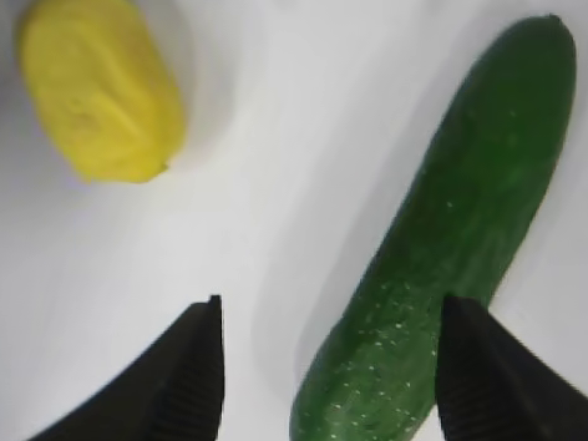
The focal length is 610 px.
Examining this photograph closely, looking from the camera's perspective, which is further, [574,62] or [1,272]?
[1,272]

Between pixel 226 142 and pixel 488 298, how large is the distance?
13.0cm

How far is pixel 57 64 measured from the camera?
226 millimetres

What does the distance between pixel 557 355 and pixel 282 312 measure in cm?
11.7

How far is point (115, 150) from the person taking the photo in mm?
230

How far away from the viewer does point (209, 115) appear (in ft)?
0.894

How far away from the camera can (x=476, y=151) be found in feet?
0.686

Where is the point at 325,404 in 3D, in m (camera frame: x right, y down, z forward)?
(0.012, 0.070, 0.232)

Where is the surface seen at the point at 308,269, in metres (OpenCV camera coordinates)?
(0.006, 0.022, 0.267)

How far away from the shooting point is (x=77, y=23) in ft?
0.731

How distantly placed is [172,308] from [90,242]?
0.162 ft

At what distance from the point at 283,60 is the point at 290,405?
5.98 inches

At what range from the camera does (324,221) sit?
264 millimetres

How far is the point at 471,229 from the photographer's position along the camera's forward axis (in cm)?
20.9

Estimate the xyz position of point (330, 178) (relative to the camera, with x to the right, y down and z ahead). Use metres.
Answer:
(0.016, -0.018, 0.262)

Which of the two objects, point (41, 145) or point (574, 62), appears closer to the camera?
point (574, 62)

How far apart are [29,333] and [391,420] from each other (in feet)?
0.589

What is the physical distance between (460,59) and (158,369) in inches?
7.79

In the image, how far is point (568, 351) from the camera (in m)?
0.245

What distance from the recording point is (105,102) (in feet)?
0.735

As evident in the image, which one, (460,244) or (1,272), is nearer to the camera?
(460,244)
